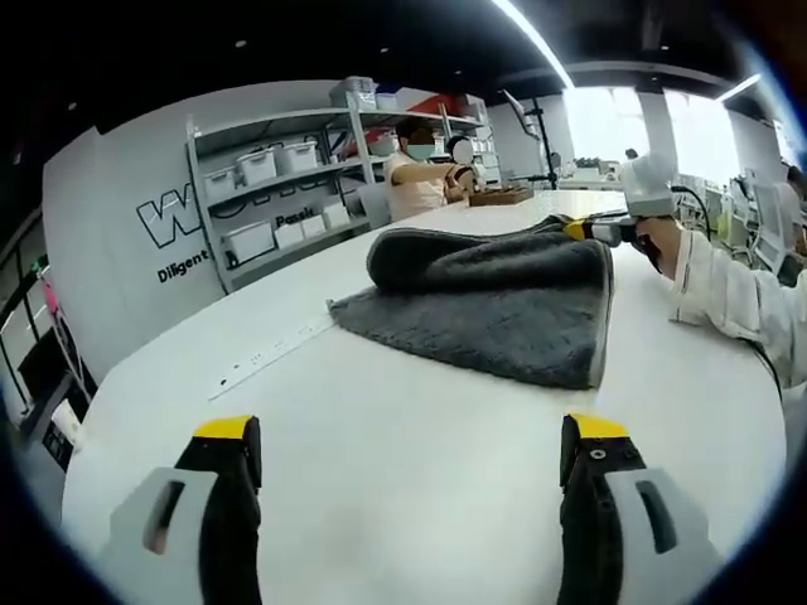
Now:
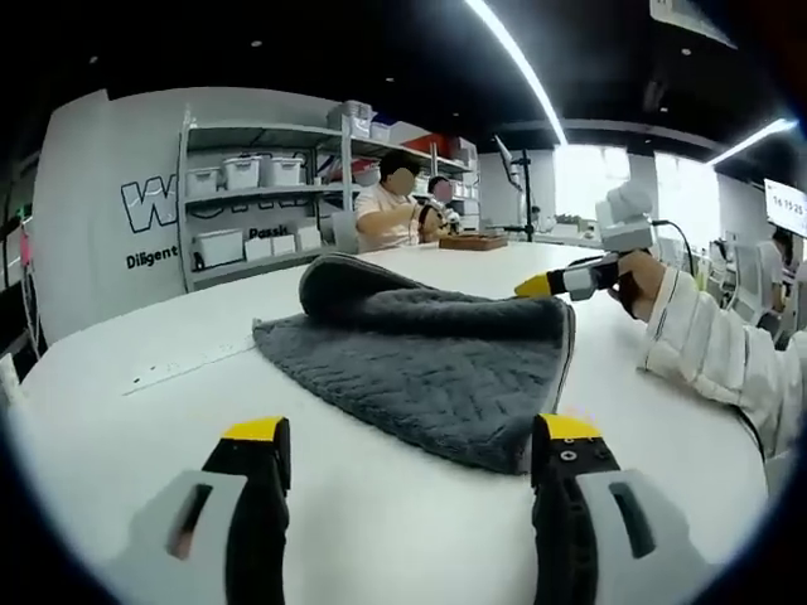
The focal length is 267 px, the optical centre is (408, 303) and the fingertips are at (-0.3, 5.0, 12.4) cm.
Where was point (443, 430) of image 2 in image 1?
[527, 362]
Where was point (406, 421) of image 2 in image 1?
[498, 359]
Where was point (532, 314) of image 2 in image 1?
[579, 261]
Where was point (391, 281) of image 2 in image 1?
[454, 243]
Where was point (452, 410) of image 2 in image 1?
[529, 346]
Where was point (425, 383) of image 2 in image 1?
[504, 328]
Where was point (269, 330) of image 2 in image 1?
[345, 307]
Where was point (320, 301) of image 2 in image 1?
[390, 272]
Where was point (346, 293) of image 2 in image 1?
[415, 260]
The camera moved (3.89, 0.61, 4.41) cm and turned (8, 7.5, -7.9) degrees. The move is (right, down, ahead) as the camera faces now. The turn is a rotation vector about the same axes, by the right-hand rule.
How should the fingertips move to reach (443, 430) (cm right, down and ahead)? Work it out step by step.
Match in image 1: (527, 362)
Lens distortion: too large to triangulate
Depth ≈ 15.4 cm
Right of the camera ≈ 2.2 cm
Down from the camera ≈ 8.0 cm
Offset = (right, down, depth) − fingertips = (2.2, 8.0, 15.4) − (-0.3, 5.0, 12.4) = (2.5, 3.0, 3.0) cm
Between the fingers? no
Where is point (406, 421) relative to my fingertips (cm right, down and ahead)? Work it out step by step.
Match in image 1: (498, 359)
Lens distortion: too large to triangulate
Depth ≈ 16.5 cm
Right of the camera ≈ -0.1 cm
Down from the camera ≈ 7.8 cm
Offset = (right, down, depth) − fingertips = (-0.1, 7.8, 16.5) − (-0.3, 5.0, 12.4) = (0.2, 2.8, 4.1) cm
Between the fingers? no
